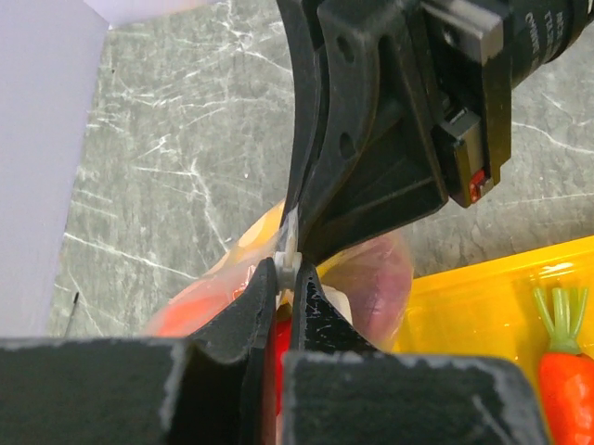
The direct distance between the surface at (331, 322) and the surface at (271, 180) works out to 375 mm.
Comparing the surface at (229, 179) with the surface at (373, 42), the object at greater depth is the surface at (229, 179).
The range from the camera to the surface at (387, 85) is 117 mm.
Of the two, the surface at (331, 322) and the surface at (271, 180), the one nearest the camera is the surface at (331, 322).
